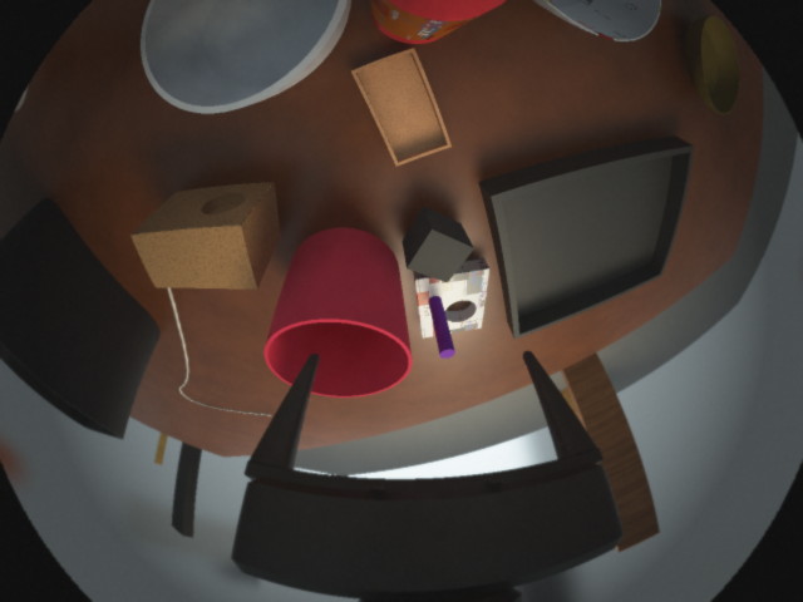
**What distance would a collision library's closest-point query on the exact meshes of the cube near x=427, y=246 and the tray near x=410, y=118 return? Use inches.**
1.5

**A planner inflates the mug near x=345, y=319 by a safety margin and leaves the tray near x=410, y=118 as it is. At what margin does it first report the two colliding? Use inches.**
2.3

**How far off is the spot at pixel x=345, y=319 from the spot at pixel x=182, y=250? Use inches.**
4.3

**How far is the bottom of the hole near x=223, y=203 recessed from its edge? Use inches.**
0.3

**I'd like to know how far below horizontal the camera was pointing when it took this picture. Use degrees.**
44

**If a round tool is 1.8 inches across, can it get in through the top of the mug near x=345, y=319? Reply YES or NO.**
YES.

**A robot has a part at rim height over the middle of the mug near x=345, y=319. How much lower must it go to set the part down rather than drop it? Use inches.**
3.3

